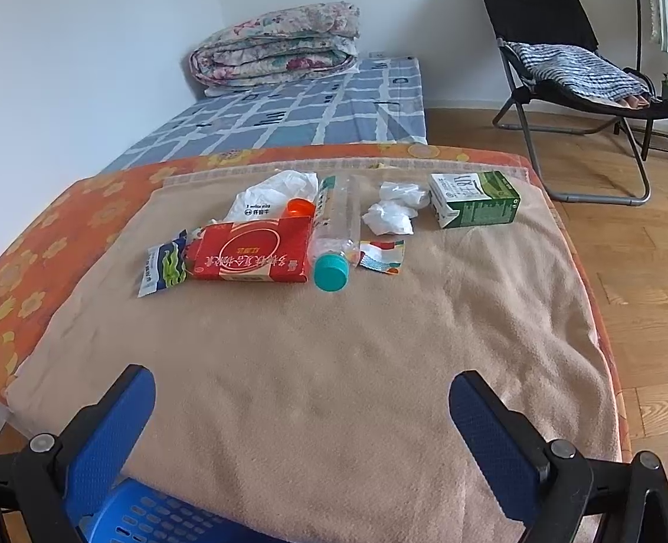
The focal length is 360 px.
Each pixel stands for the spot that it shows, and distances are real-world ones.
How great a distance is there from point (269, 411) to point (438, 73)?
1.873 m

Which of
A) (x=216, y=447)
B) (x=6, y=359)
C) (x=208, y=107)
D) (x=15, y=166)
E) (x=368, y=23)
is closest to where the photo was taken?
(x=216, y=447)

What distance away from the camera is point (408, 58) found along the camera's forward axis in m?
1.546

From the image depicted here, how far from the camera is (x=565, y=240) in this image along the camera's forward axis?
40.1 centimetres

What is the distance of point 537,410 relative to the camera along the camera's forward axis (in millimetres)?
254

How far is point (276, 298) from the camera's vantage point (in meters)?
0.382

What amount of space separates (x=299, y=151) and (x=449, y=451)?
61.4cm

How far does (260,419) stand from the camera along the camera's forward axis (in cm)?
28.2

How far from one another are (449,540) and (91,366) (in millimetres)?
392

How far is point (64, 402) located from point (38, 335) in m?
0.174

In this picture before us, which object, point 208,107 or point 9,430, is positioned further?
point 208,107

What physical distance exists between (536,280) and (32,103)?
122.8cm

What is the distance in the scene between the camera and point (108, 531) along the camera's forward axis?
260 millimetres

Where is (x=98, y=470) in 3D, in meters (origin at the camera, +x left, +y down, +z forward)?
(0.055, 0.049, 0.064)

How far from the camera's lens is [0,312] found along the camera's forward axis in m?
0.458

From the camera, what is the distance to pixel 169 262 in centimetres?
42.1

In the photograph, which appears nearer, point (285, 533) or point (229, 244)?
point (285, 533)

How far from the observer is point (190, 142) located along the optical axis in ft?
3.186

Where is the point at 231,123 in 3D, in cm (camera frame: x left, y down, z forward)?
(30.7, -45.4, 102.0)

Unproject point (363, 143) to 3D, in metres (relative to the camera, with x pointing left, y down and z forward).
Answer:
(-0.064, -0.258, 0.707)

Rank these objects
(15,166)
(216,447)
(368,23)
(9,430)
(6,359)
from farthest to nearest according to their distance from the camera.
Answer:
(368,23) > (15,166) > (9,430) > (6,359) > (216,447)

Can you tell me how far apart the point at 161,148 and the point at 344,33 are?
2.751ft

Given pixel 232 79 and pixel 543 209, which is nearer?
pixel 543 209
